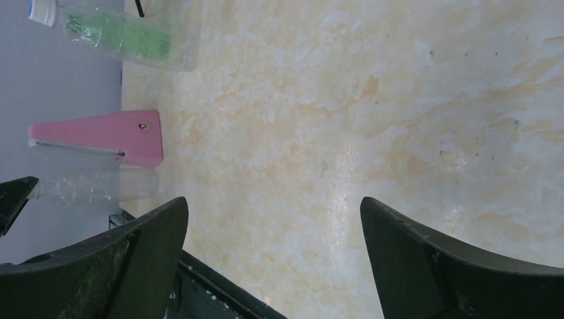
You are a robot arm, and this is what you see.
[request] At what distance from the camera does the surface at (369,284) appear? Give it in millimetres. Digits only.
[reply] 279
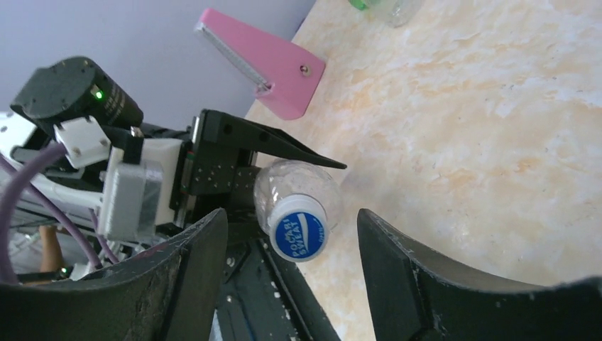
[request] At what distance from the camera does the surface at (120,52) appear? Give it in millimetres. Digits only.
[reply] 629
